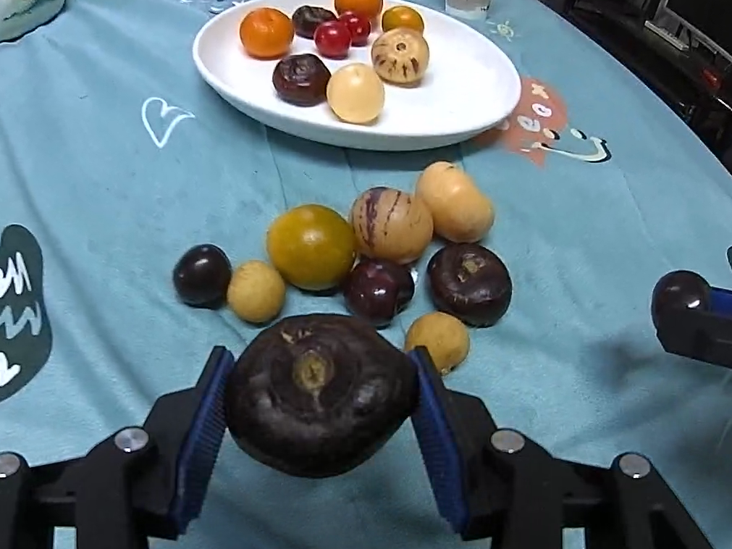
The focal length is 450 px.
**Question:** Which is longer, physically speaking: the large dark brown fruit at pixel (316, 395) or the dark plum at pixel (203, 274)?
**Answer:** large dark brown fruit

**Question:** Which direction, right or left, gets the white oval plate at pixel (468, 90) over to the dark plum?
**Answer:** left

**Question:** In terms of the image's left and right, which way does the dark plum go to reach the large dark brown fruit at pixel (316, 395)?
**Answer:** right

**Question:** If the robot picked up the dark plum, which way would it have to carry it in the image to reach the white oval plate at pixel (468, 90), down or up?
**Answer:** up

